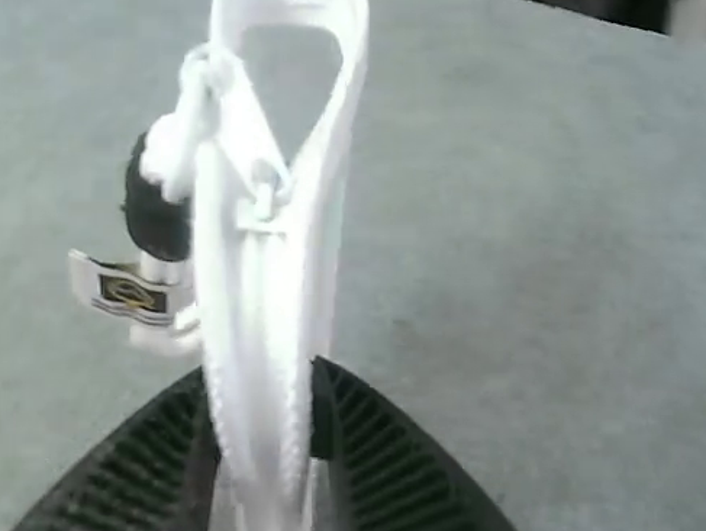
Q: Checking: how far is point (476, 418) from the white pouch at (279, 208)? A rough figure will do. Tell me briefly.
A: Estimated: 24 centimetres.
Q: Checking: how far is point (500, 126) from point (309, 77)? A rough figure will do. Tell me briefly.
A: Estimated: 12 centimetres.
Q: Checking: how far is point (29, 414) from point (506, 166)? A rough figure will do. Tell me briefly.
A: Estimated: 30 centimetres.
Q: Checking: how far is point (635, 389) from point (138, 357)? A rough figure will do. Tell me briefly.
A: Estimated: 26 centimetres.
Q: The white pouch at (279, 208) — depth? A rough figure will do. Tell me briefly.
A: 13 centimetres or so.
